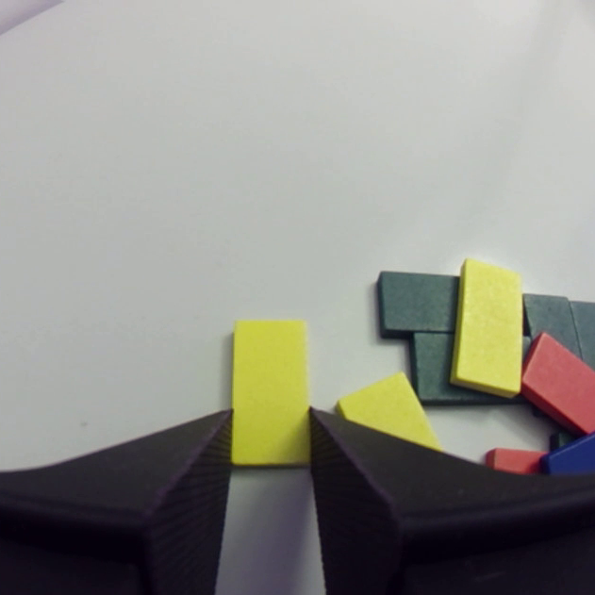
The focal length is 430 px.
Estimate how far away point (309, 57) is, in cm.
20.2
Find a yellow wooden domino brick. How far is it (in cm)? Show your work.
Pixel: (269, 340)
Opposite edges: (270, 321), (270, 464)
Span in pixels = 464 − 321 = 143 px
Physical span ≈ 4.2 cm
Depth = focal length × physical span / span in pixels = 430 × 4.2 / 143 = 12.6 cm
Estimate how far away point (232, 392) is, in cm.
12.7
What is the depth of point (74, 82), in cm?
20.5
